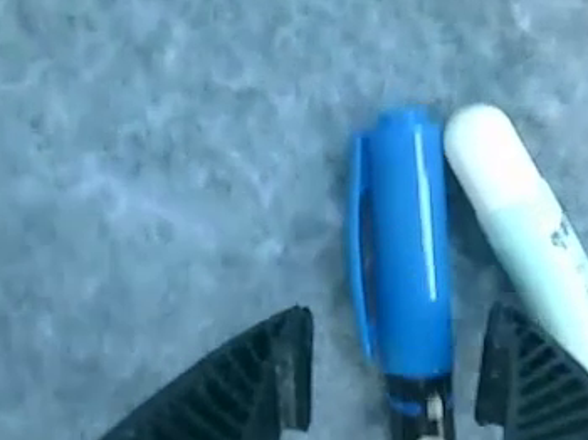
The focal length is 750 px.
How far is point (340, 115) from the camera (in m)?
0.12
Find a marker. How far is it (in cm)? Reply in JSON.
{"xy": [395, 222], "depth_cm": 11.7}
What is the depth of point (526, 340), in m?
0.11
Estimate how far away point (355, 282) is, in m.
0.12
